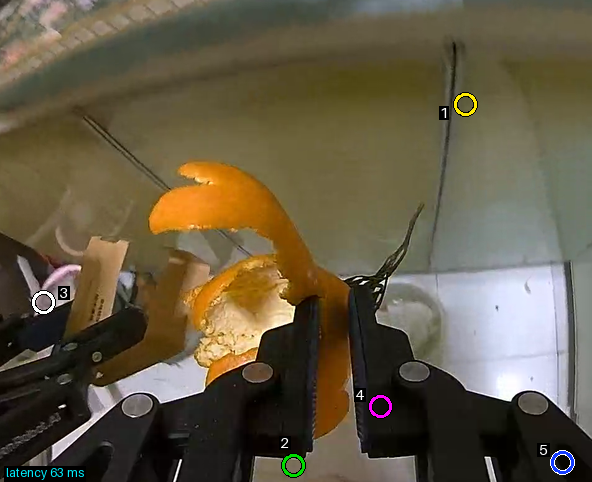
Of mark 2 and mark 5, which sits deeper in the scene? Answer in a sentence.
Mark 2 is deeper.
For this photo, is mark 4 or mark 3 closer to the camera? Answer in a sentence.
The nearer one is mark 4.
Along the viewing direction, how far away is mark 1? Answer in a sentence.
It's 0.268 meters away.
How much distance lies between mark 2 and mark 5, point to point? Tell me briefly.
Close to 0.884 meters.
